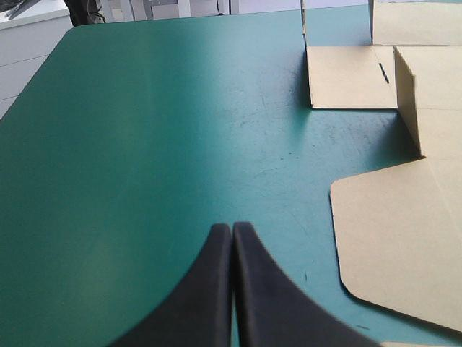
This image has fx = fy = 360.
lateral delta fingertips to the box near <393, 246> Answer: right by 0.137 m
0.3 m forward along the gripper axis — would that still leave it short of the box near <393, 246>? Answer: nope
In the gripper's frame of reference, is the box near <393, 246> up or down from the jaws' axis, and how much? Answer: down by 0.104 m
